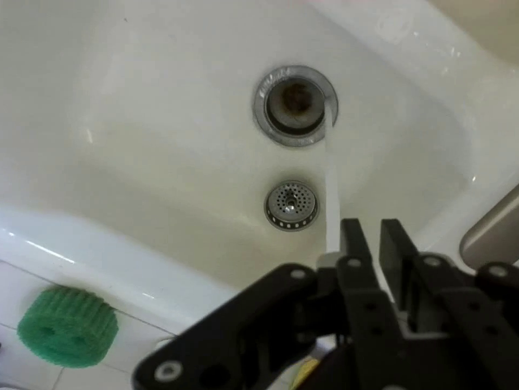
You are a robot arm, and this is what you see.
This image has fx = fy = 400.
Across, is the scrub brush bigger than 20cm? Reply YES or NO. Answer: NO
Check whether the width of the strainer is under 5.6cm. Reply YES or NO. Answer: NO
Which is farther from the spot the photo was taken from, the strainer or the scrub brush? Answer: The strainer lies farther out.
